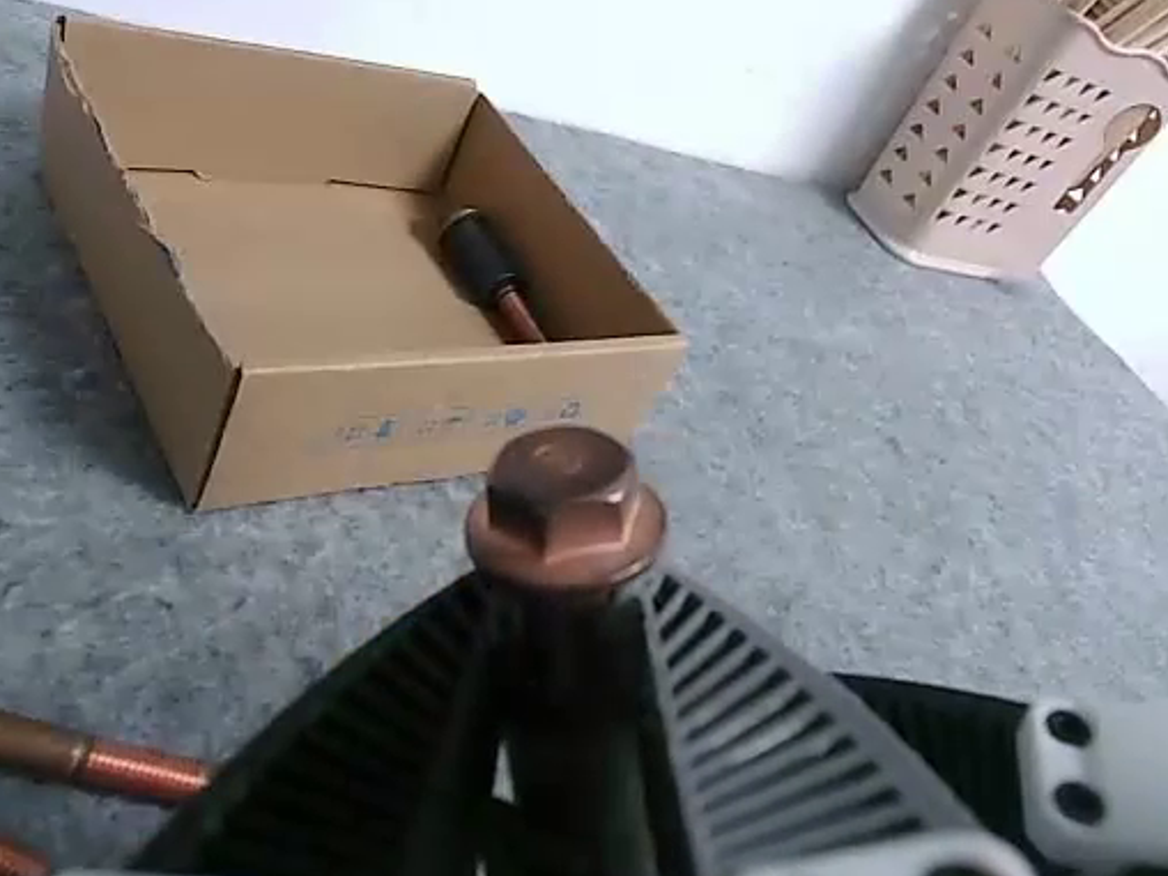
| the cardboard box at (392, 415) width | 162mm |
